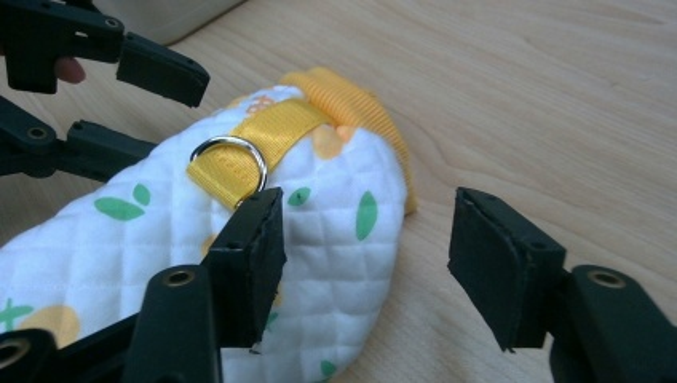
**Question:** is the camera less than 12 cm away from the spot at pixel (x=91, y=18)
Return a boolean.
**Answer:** False

